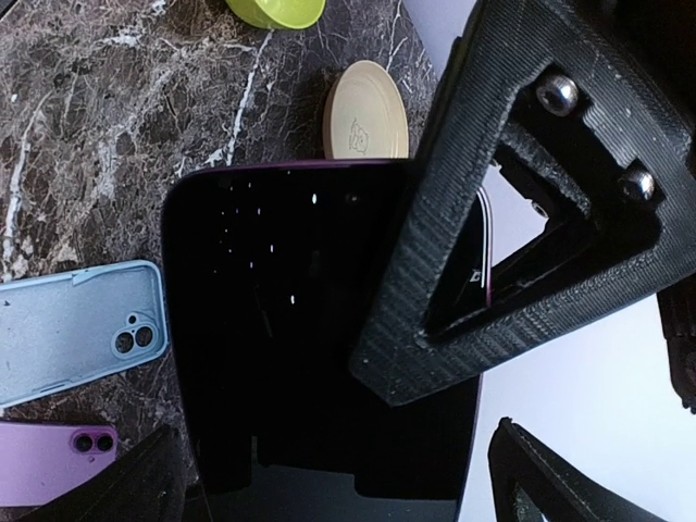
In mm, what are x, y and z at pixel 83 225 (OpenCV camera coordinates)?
(-169, -24, 207)

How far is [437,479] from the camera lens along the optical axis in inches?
3.22

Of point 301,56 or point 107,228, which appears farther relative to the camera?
point 301,56

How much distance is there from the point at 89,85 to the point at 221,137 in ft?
0.40

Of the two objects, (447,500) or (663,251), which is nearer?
(663,251)

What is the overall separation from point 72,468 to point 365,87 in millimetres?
508

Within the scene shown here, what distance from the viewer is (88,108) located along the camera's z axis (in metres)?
0.19

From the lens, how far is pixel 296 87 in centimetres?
35.9

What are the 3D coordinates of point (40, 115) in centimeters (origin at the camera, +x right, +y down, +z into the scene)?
(-18.4, -9.0, 16.7)

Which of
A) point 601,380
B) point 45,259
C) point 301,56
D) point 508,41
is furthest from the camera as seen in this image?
point 601,380

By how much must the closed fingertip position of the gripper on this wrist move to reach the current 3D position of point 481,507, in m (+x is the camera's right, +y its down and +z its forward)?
(0.249, 0.375, 0.425)

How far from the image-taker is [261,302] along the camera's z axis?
7.7 centimetres

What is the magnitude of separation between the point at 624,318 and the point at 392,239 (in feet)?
2.25

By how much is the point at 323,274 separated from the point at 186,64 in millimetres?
264

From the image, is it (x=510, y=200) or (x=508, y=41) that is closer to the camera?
(x=508, y=41)

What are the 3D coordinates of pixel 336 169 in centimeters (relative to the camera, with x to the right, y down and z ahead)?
(0.0, -1.7, 6.7)

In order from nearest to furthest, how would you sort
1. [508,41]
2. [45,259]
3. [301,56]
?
[508,41]
[45,259]
[301,56]

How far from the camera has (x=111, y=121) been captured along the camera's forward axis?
0.691 ft

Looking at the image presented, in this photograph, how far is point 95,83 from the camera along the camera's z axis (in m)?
0.19

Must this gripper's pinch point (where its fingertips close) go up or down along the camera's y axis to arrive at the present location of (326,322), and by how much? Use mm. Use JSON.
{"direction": "up", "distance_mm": 39}

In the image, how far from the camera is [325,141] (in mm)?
382

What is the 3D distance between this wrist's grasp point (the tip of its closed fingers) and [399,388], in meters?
0.04

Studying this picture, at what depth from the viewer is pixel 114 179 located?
22.1 cm

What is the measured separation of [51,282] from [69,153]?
0.08 metres

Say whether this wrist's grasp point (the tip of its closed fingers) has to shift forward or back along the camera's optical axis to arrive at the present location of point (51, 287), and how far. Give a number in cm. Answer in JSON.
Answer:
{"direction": "forward", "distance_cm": 9.6}

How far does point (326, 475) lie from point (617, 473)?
0.65m

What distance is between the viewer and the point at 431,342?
0.07 meters
